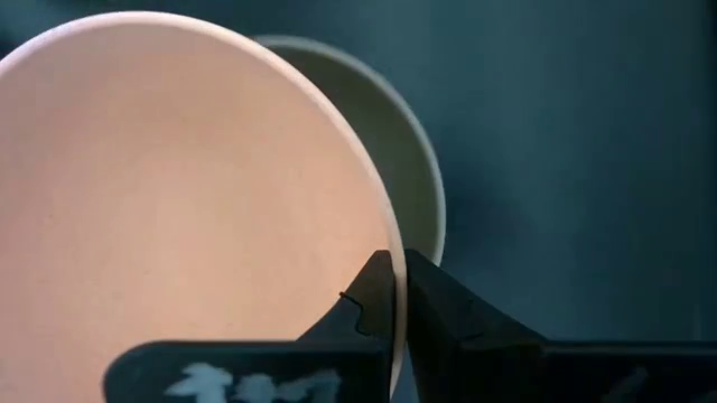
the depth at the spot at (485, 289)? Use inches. 8.7
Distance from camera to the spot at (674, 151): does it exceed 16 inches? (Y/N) N.
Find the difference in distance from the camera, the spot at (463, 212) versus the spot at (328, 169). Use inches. 4.3
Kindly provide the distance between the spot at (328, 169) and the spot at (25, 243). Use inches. 4.5
